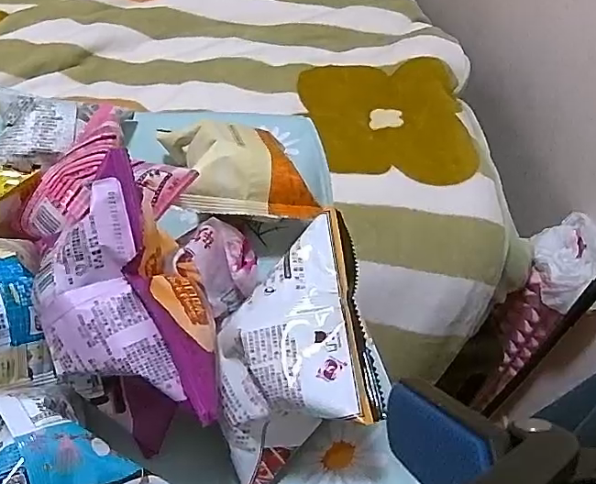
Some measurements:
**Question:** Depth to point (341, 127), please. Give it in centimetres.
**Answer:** 88.0

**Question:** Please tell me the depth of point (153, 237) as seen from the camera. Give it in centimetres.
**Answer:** 34.3

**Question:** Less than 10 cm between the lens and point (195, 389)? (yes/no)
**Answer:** No

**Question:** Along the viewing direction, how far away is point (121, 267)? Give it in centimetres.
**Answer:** 32.3

